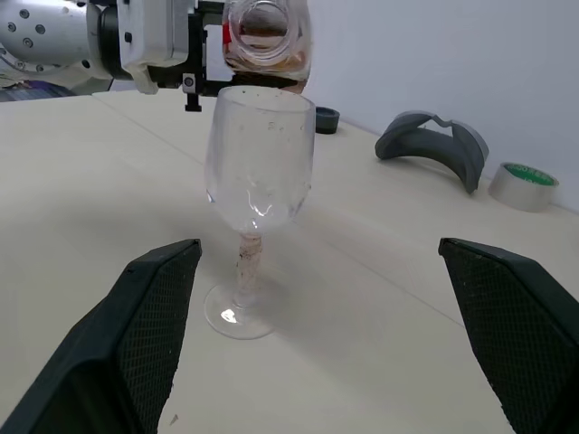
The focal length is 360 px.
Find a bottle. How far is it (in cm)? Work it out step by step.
Pixel: (276, 47)
Opposite edges: (223, 46), (311, 46)
Apparent size = 311 - 223 = 88 px
Real size ~ 5.3 cm
Distance from the camera = focal length * real size / apparent size = 360 * 5.3 / 88 = 21.7 cm
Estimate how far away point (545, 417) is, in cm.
6.2
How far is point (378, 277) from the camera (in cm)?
35.1
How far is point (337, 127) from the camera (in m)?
0.715
